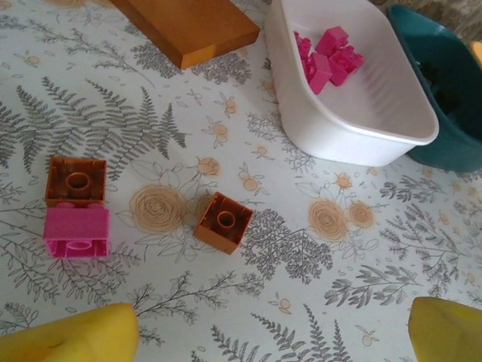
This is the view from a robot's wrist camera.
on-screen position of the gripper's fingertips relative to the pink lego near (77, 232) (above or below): Below
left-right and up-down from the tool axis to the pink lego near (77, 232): Left: 4.2 inches, then down: 0.9 inches
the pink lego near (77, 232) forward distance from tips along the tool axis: 3.2 inches
